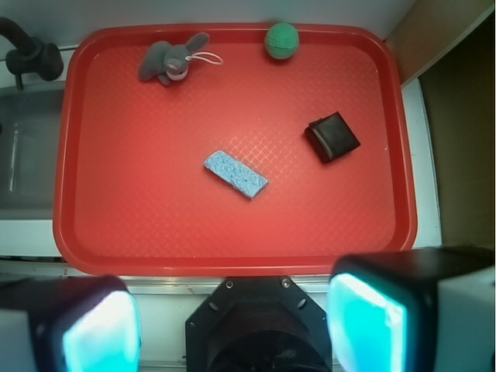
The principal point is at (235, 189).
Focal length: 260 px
Give the 3D coordinates of the ball relative to the camera origin, in mm, with the axis convention x right, y up, z backward.
Answer: [56, 183, -305]
quick one: x, y, z of the animal from the camera in mm? axes x right, y up, z backward.
Answer: [-71, 148, -284]
